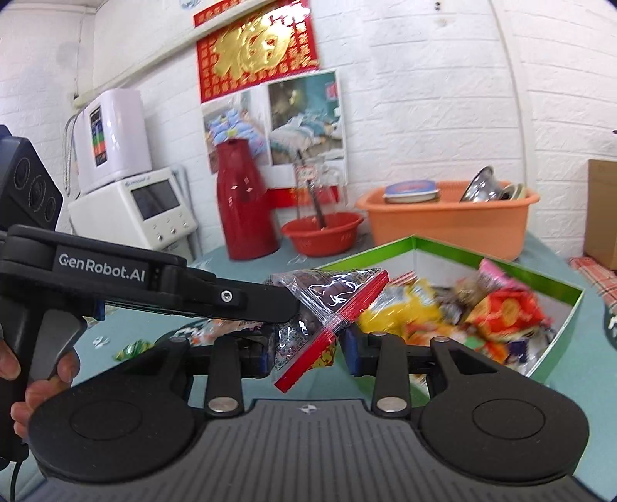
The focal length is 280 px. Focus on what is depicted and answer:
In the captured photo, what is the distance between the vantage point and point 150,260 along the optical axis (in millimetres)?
80

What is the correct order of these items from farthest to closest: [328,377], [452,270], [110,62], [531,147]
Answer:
[110,62] > [531,147] > [452,270] > [328,377]

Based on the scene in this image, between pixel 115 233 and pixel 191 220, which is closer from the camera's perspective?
pixel 115 233

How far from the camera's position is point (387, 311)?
248mm

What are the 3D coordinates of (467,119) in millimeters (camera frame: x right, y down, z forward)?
(360, -298, 534)

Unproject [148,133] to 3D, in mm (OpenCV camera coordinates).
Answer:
(-552, -401, 815)

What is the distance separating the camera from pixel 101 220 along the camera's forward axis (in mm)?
689

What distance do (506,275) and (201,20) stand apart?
3.149ft

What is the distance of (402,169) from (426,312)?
467 millimetres

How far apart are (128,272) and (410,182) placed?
1.781 ft

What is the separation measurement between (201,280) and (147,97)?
999 mm

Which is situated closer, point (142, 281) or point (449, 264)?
point (142, 281)

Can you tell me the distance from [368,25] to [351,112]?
23.5cm

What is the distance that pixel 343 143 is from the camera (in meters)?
0.625

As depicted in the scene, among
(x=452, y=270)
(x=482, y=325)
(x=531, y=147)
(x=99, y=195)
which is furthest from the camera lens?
(x=99, y=195)

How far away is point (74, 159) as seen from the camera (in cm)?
70.0

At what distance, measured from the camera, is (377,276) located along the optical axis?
4.94 inches

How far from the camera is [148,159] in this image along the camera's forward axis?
29.47 inches

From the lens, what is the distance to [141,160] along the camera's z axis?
2.370 feet

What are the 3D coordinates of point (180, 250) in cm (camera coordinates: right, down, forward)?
(-39.4, -0.2, 82.0)

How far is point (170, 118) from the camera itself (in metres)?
0.768

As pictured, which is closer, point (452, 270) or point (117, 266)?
point (117, 266)

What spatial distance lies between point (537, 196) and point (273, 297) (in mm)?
452
